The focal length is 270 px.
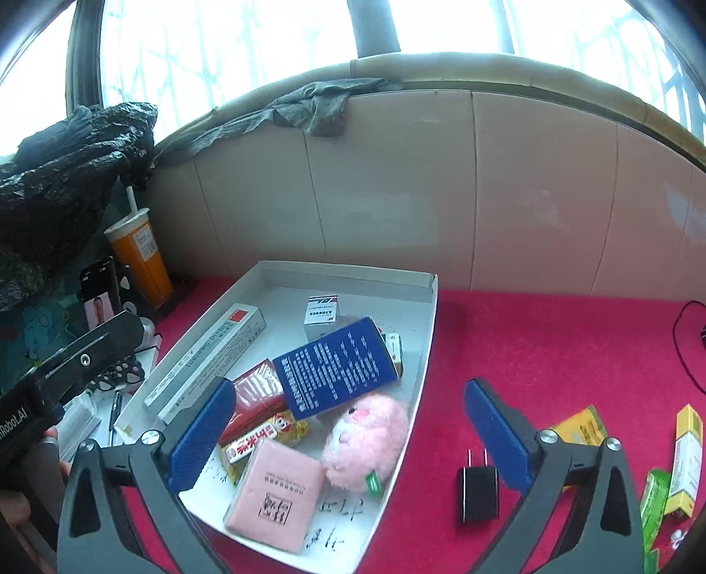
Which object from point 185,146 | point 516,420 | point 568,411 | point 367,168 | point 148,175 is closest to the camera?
point 516,420

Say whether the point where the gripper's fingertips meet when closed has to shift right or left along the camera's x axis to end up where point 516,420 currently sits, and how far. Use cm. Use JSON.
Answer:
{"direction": "right", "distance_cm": 5.4}

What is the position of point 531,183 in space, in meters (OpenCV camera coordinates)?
(0.206, -0.132, 0.238)

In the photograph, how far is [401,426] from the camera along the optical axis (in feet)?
0.521

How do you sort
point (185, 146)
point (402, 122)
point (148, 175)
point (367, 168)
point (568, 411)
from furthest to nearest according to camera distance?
point (148, 175) > point (185, 146) > point (367, 168) > point (402, 122) > point (568, 411)

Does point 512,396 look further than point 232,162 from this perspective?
No

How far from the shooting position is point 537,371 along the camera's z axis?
0.217m

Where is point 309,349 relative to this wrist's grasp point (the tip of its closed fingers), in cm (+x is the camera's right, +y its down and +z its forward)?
(-3.0, -0.2, 6.1)

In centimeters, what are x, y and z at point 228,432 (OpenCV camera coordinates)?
(-10.0, 10.9, 18.9)

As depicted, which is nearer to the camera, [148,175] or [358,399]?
[358,399]

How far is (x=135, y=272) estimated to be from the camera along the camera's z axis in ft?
1.089

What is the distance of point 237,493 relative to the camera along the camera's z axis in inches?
5.09

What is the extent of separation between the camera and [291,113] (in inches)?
10.24

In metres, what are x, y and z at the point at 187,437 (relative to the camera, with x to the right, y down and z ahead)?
(-0.050, 0.043, 0.066)

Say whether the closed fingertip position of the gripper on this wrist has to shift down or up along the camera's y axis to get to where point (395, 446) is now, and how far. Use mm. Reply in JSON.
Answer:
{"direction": "down", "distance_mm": 54}

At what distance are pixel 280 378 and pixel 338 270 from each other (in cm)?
19.1

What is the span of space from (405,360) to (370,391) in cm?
9.4

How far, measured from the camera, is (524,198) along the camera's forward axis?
25.1cm

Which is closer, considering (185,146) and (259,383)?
(259,383)

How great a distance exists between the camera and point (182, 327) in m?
0.350

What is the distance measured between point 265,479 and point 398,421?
94 millimetres

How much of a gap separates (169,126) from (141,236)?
471 mm

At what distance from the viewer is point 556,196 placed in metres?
0.234

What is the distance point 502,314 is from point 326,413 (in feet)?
0.767

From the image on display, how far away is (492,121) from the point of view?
0.702ft

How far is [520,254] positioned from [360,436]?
287 millimetres

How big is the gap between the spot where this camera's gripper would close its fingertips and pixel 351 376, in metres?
0.053
